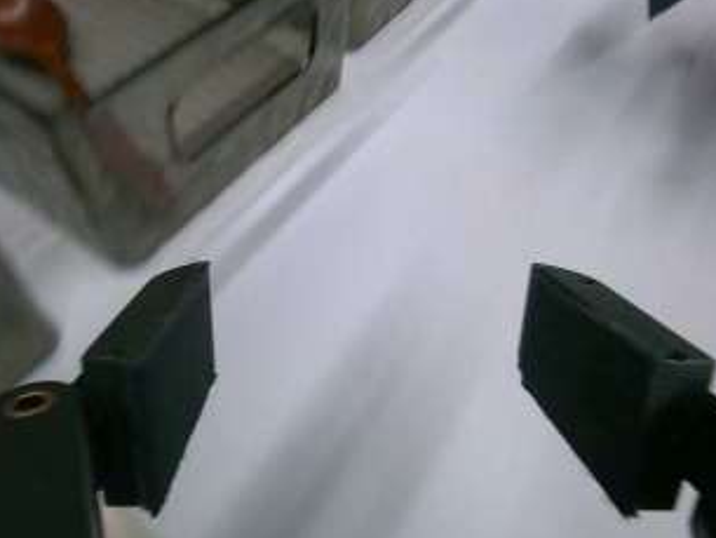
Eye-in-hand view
So how far is the spot at (534,224) from the spot at (475,421)?
a) 9.7 cm b) 6.5 cm
a)

Along the viewing direction, how far away is the spot at (534,224)?
a) 23.2 cm b) 7.6 cm c) 16.0 cm d) 11.0 cm
a)

From where this photo was taken, how far away is the spot at (620,320)?
a) 7.8 cm b) 17.0 cm
a)

I want to know how far the spot at (196,400) is from the camera.
a) 4.9 cm b) 8.8 cm c) 2.7 cm d) 15.9 cm
b)

What is the distance between the camera and the spot at (552,449)?
a) 17.7 cm b) 35.1 cm
a)

Which sits in front relative to the camera, the spot at (52,45) or the spot at (233,388)?
a) the spot at (233,388) b) the spot at (52,45)
a)

What's the z-distance of the spot at (475,421) from the camera?
a) 9.6 cm b) 17.9 cm
b)

